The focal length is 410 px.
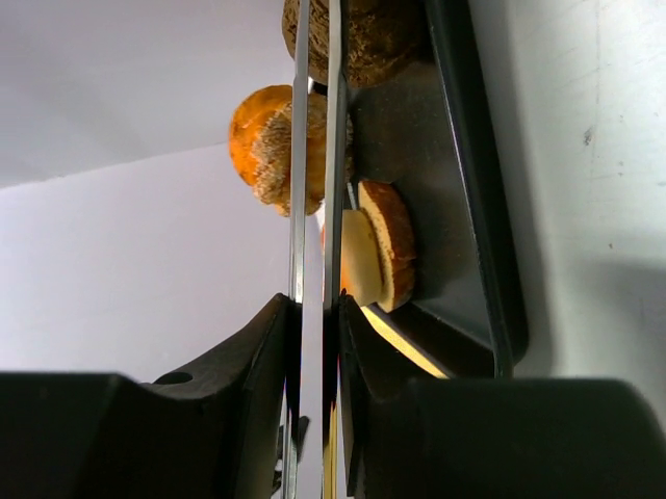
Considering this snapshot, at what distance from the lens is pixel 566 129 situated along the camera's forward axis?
0.440 feet

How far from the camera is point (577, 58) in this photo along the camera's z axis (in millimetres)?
123

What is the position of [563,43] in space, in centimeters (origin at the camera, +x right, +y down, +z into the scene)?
(7.2, -6.7, 12.7)

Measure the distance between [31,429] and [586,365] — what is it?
171 mm

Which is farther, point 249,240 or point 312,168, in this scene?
point 249,240

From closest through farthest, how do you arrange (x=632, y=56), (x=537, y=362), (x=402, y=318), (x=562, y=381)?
1. (x=562, y=381)
2. (x=632, y=56)
3. (x=537, y=362)
4. (x=402, y=318)

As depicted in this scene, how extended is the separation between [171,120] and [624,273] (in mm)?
679

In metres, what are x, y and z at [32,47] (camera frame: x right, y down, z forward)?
(-0.273, -0.190, 0.366)

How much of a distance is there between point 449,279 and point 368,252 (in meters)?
0.07

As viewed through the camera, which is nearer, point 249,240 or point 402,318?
point 402,318

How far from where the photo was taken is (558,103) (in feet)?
0.44

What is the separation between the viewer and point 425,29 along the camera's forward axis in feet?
0.67

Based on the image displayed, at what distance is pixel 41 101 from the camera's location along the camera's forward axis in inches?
18.70

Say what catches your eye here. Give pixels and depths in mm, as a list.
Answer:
- bread [364,42]: 196 mm

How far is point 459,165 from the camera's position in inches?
6.37

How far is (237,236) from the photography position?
0.90 metres

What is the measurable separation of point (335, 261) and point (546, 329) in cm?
10.1

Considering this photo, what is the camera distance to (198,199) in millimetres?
884
